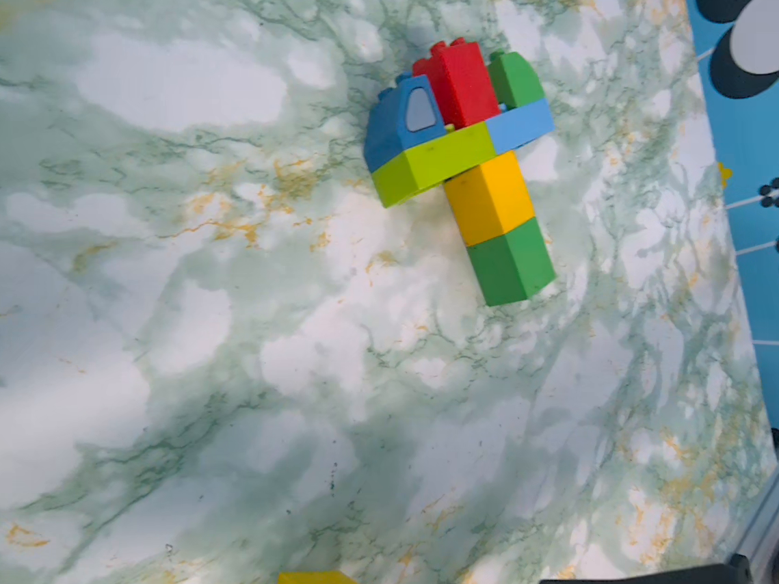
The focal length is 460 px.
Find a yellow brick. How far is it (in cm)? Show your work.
Position in the image: (487, 194)
Edges: (453, 213), (526, 185)
Apparent size = √((526 − 453)² + (213 − 185)²) = 78 px
True size ≈ 4.3 cm
Distance from the camera = focal length × true size / apparent size = 460 × 4.3 / 78 = 25.4 cm
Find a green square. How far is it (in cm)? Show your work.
Position in the image: (510, 260)
Edges: (501, 235), (526, 298)
Apparent size = √((526 − 501)² + (298 − 235)²) = 68 px
True size ≈ 3.7 cm
Distance from the camera = focal length × true size / apparent size = 460 × 3.7 / 68 = 25.0 cm
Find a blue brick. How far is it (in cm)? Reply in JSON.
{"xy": [520, 126], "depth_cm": 27.0}
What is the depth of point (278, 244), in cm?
21.6
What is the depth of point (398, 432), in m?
0.249
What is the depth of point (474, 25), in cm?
30.1
